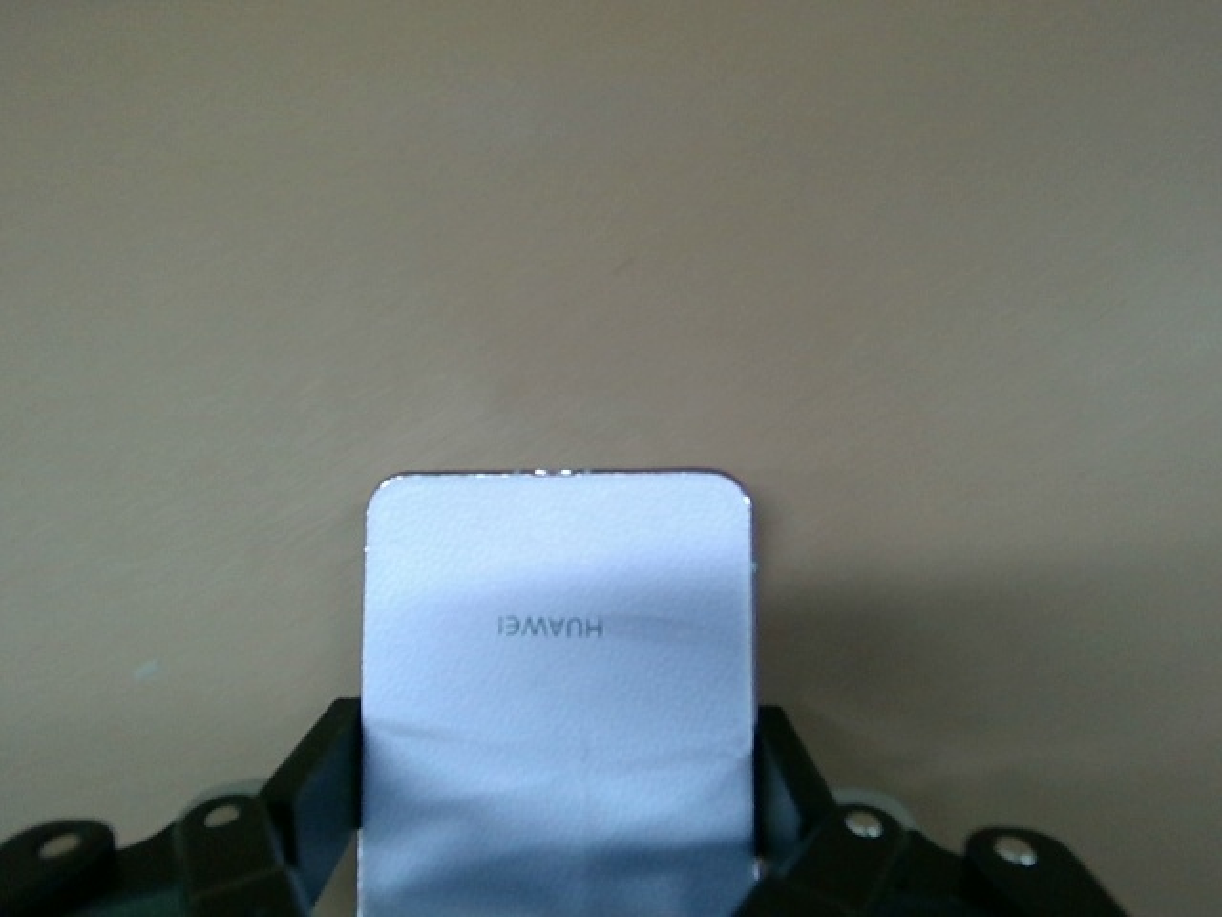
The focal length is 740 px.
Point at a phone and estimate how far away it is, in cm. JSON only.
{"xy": [558, 667], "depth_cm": 13.7}
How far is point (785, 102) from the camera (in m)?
0.173
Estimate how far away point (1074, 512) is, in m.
0.156
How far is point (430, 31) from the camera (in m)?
0.180
